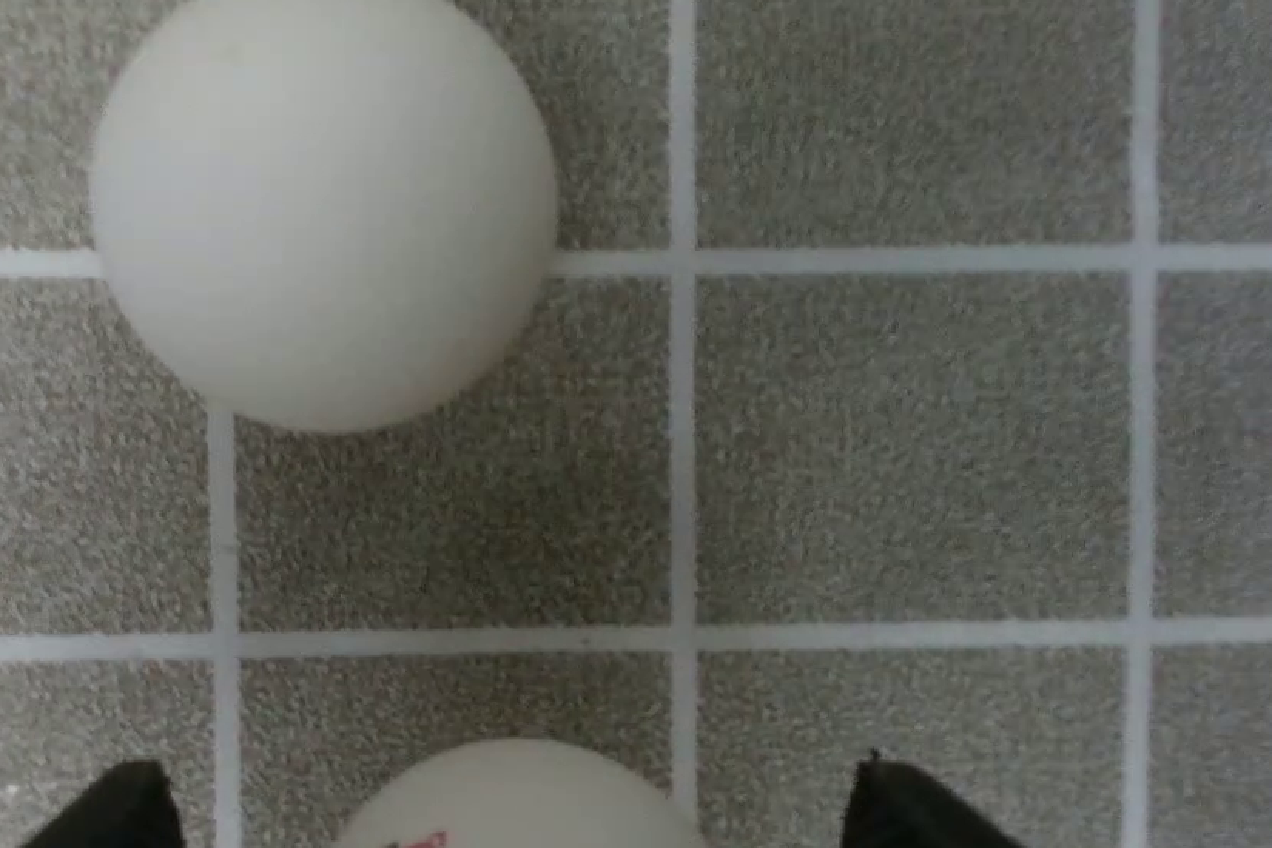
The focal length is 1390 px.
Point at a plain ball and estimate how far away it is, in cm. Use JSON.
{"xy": [321, 196], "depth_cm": 10.8}
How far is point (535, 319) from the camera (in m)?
0.141
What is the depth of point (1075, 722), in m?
0.147
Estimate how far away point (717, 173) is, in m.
0.141
